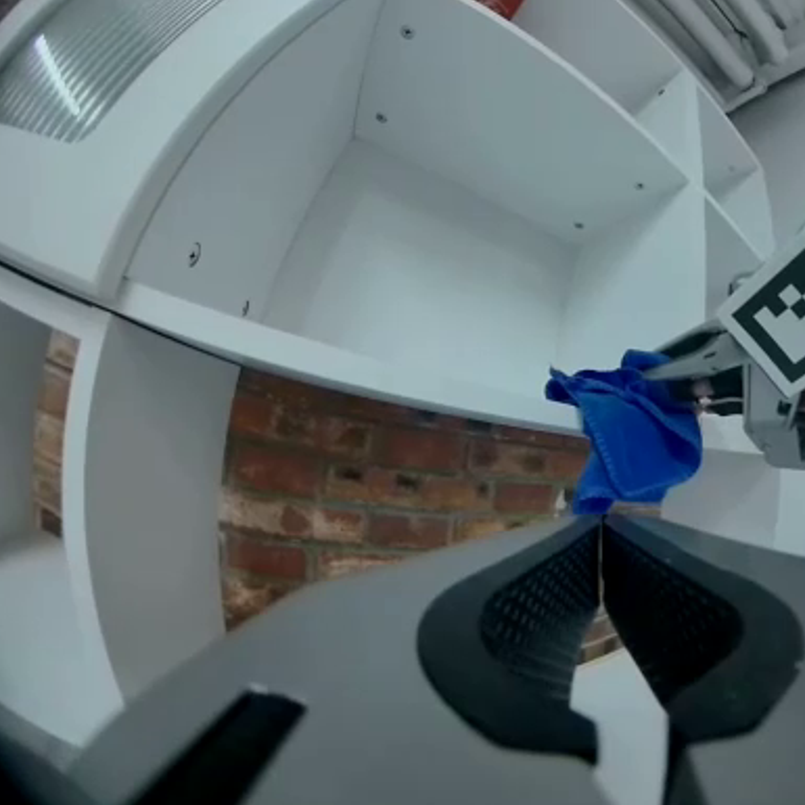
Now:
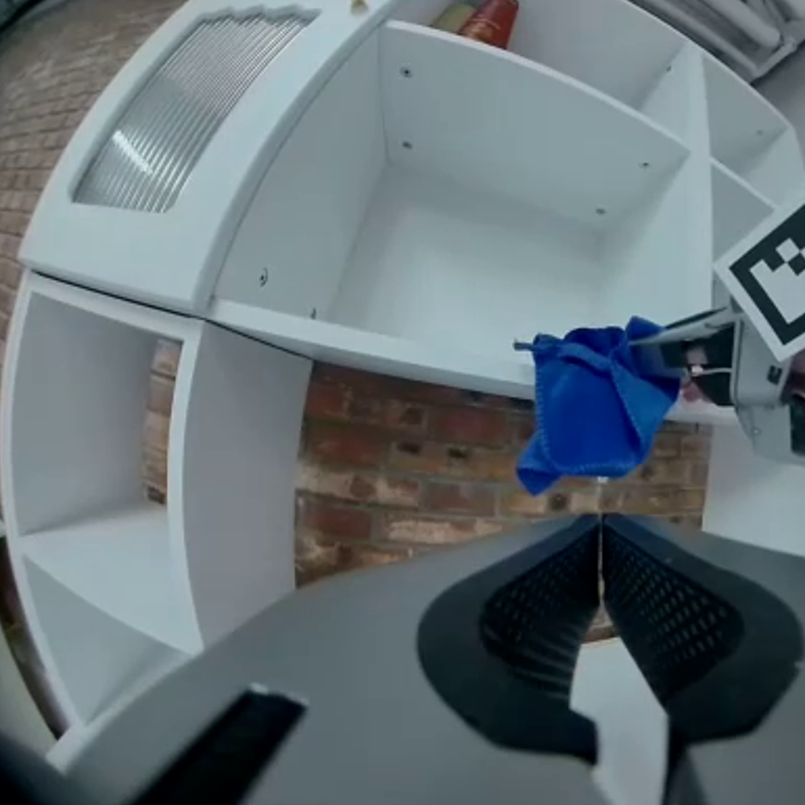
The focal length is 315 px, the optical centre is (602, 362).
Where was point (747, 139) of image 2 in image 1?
[719, 173]
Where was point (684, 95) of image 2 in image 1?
[679, 120]
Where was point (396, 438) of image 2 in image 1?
[334, 462]
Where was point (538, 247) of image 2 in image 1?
[508, 255]
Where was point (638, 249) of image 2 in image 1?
[620, 271]
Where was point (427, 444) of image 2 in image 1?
[371, 469]
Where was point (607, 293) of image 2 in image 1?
[577, 316]
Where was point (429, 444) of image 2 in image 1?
[373, 469]
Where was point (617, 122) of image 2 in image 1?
[624, 137]
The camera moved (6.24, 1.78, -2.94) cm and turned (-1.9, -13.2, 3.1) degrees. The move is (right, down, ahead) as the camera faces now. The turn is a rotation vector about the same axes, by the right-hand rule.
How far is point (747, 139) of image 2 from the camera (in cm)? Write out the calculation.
Same point in image 1: (719, 173)
Lens distortion: too large to triangulate
Depth ~ 59.3 cm
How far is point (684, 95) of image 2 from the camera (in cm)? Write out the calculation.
Same point in image 1: (679, 120)
Lens distortion: too large to triangulate
Depth ~ 39.7 cm
